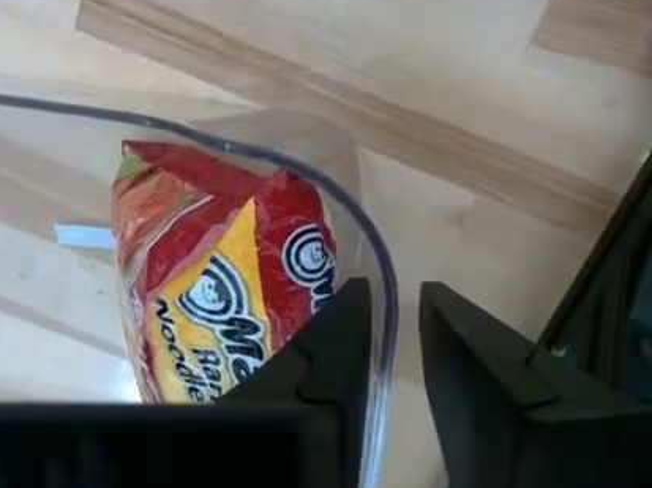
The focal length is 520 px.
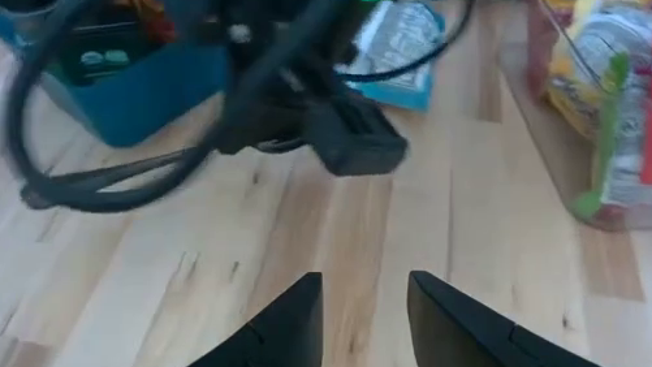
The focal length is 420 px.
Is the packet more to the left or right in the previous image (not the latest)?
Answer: left
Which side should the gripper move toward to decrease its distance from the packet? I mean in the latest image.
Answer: right
